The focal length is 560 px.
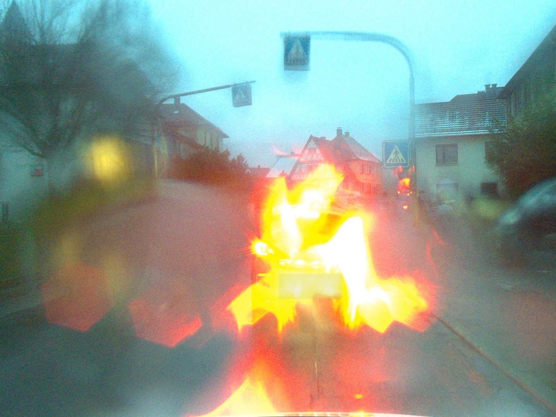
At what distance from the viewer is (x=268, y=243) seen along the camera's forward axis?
735 cm

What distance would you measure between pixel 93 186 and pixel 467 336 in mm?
26574

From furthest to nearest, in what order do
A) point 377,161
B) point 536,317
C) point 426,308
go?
point 377,161
point 426,308
point 536,317

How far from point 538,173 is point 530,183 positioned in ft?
1.42

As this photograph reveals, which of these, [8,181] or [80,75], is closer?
[80,75]

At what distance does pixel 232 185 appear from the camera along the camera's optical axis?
113 feet

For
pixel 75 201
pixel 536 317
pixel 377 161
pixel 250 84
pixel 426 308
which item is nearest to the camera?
pixel 536 317

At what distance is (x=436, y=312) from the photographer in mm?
7941

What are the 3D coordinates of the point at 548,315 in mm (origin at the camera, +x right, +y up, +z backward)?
(3518, -1322, -7163)

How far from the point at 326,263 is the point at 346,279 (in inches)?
13.0

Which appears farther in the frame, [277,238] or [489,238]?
[489,238]

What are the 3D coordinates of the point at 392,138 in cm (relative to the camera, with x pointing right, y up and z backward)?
(348, 202, -1691)

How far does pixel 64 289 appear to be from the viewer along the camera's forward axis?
10145mm

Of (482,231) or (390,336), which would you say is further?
(482,231)

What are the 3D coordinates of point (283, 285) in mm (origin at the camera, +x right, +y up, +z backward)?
(76, -935, -7192)

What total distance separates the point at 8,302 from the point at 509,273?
8.97m

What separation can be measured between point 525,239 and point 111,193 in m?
24.5

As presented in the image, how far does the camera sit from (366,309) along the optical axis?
7.13 metres

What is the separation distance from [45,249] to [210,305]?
4206 millimetres

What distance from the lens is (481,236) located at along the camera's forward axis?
842 inches

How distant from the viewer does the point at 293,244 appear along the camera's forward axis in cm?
727

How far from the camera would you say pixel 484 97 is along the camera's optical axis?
144ft

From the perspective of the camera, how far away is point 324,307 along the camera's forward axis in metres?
7.08
